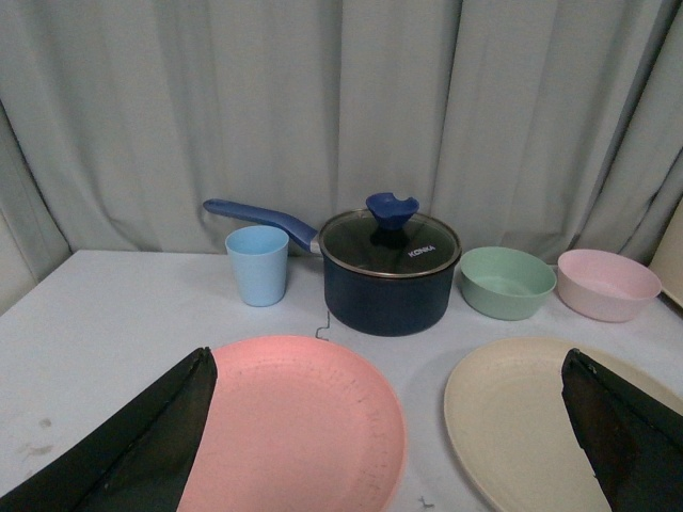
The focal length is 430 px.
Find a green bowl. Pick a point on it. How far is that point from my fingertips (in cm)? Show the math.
Where the fingertips would meet: at (378, 352), depth ≈ 10.2 cm
Green bowl: at (506, 285), depth ≈ 58.8 cm
Forward = object depth − fingertip depth = 58.8 − 10.2 = 48.6 cm
Right of the fingertips ≈ 21.9 cm
Down from the fingertips ≈ 1.0 cm
Total distance = √(forward² + right² + down²) = √(48.6² + 21.9² + 1.0²) = 53.3 cm
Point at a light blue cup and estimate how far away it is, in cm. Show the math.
Pixel: (269, 269)
Edges: (257, 226), (257, 305)
Apparent size = 305 − 226 = 79 px
True size ≈ 10.1 cm
Distance from the camera = focal length × true size ÷ apparent size = 430 × 10.1 ÷ 79 = 55.0 cm
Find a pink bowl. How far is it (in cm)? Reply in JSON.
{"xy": [622, 285], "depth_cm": 58.0}
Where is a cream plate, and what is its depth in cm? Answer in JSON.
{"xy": [510, 432], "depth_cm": 37.9}
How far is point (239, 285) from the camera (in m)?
0.528
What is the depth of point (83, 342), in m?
0.482
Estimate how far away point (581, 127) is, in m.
0.520
